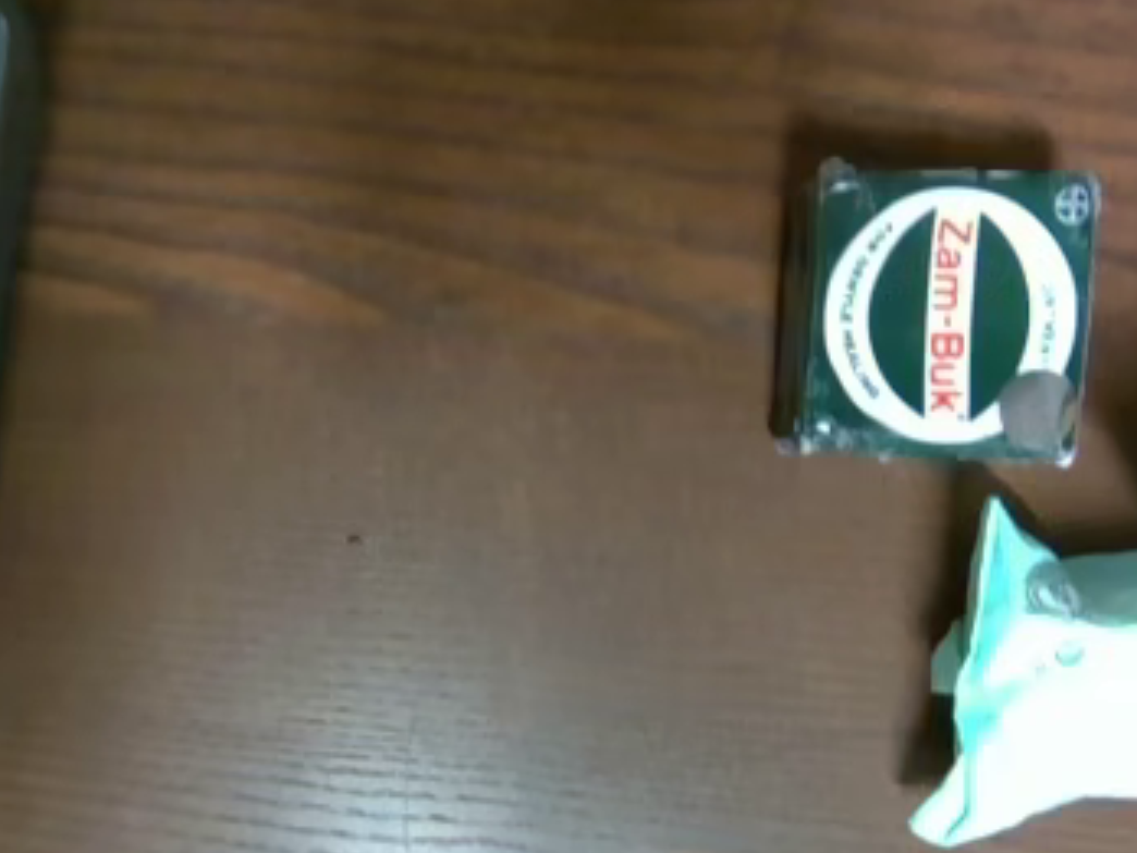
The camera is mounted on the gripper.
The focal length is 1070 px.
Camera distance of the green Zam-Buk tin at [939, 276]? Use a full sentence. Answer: The range from the camera to the green Zam-Buk tin at [939, 276] is 23.2 centimetres.
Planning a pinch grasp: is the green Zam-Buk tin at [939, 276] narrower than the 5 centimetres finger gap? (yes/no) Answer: No.
